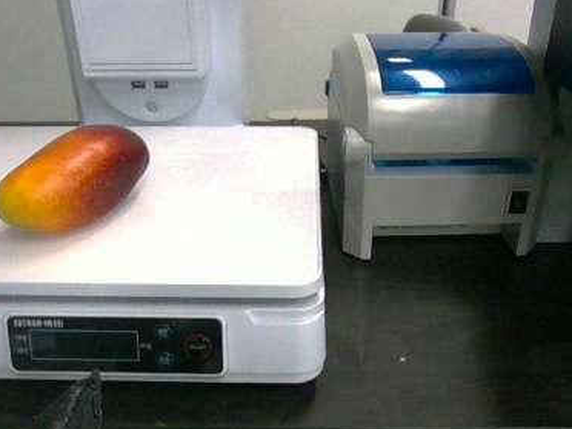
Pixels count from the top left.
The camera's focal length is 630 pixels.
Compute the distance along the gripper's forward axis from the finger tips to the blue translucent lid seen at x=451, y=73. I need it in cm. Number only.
43
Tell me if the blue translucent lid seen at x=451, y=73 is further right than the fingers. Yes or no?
yes
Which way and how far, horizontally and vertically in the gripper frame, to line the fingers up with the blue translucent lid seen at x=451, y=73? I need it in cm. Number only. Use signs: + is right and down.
(11, 5)
